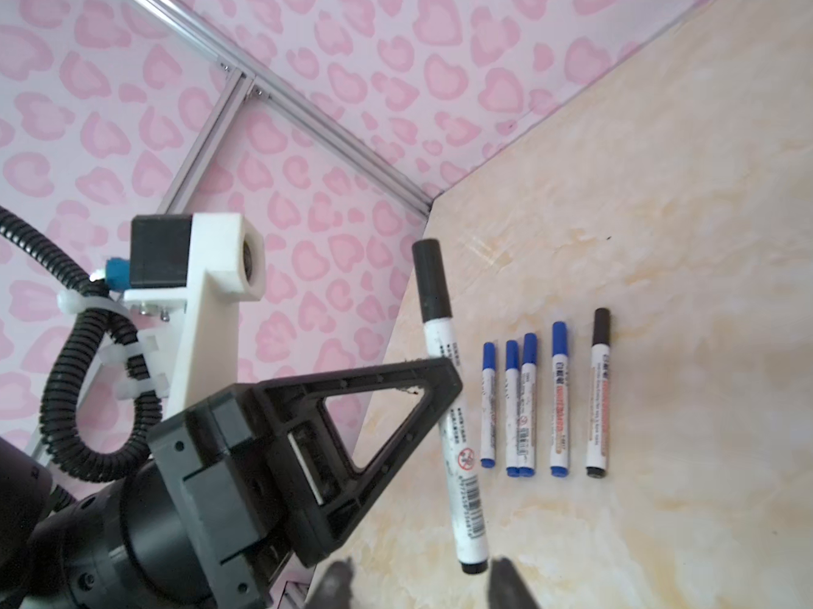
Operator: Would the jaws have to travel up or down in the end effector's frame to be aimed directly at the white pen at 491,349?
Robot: down
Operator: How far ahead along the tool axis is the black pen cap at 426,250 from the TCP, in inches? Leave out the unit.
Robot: 4.7
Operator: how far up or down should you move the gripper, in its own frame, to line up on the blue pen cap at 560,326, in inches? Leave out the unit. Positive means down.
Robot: 2.8
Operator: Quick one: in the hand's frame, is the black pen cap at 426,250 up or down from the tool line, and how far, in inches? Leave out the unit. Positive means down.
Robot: -1.7
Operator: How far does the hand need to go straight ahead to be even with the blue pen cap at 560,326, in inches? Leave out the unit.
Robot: 11.7
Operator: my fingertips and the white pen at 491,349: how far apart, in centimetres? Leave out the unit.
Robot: 39.0
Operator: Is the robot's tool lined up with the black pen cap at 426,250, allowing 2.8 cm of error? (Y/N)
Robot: N
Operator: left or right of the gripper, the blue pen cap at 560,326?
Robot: right
